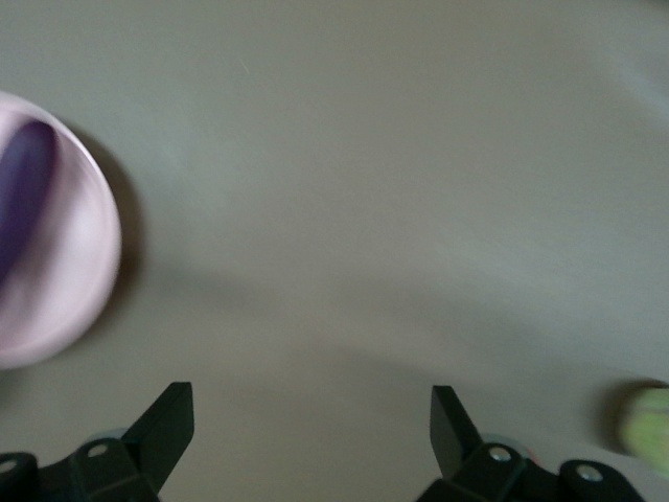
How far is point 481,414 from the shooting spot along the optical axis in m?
0.34

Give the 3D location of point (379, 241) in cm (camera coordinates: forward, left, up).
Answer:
(33.0, -3.4, 1.2)

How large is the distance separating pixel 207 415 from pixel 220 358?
50 mm

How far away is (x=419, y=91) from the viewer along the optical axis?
324 mm

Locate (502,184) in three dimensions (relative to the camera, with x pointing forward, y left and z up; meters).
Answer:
(0.331, -0.135, 0.058)

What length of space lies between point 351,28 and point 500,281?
238 mm

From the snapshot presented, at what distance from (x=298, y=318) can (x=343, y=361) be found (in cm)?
5.2

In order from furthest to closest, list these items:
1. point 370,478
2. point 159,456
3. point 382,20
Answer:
point 370,478
point 382,20
point 159,456

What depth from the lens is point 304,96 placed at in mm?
322

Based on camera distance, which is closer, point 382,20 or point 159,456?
point 159,456

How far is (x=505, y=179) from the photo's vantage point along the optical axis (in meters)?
0.33

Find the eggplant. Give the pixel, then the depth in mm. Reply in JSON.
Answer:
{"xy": [21, 200], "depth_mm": 276}

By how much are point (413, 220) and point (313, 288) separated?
0.10 metres

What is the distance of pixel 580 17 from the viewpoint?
1.065 feet

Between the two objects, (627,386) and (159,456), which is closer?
(159,456)

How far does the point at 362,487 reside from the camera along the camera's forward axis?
1.123ft

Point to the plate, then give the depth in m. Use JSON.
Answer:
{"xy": [78, 283], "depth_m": 0.314}

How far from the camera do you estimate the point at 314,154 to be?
324 mm

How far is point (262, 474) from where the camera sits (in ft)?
1.11
